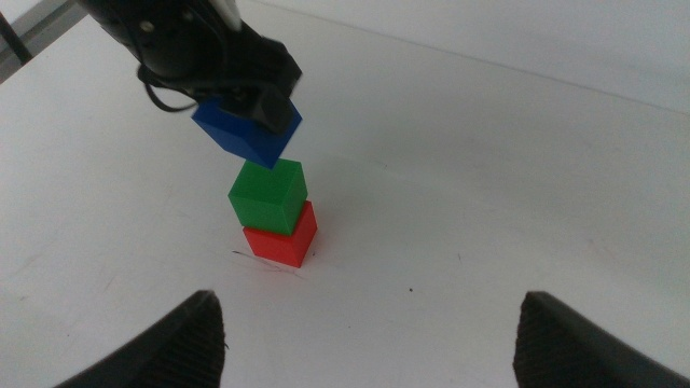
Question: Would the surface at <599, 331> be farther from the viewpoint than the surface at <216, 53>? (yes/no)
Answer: no

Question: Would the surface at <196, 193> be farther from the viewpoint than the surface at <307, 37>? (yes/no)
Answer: no

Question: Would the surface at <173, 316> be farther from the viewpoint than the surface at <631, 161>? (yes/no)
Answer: no

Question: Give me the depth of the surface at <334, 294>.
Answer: roughly 461 mm

